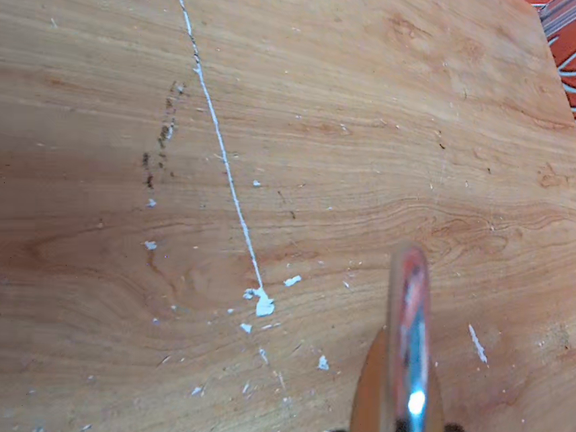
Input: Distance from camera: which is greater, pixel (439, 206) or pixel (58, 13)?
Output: pixel (439, 206)
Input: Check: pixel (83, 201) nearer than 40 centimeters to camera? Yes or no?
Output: Yes
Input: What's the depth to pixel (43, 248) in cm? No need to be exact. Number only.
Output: 20
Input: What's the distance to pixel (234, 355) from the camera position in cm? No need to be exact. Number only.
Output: 22
